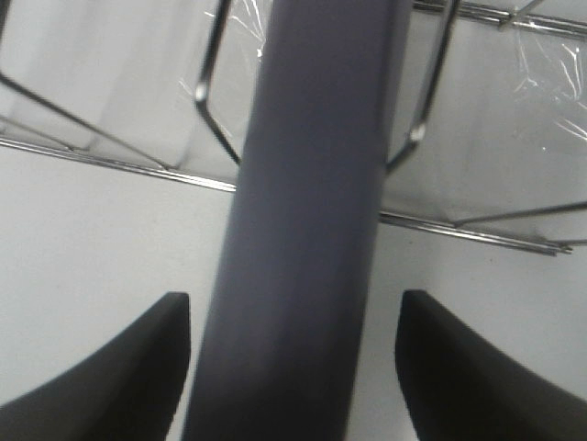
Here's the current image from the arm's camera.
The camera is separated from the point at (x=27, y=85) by 19 centimetres.
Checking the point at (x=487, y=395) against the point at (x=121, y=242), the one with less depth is the point at (x=487, y=395).
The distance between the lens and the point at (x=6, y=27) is 19 centimetres.
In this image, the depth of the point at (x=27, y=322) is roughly 19 centimetres.
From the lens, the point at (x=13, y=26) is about 19 centimetres away.
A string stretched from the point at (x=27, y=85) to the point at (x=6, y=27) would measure 3 centimetres.
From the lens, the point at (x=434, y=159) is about 18 centimetres away.
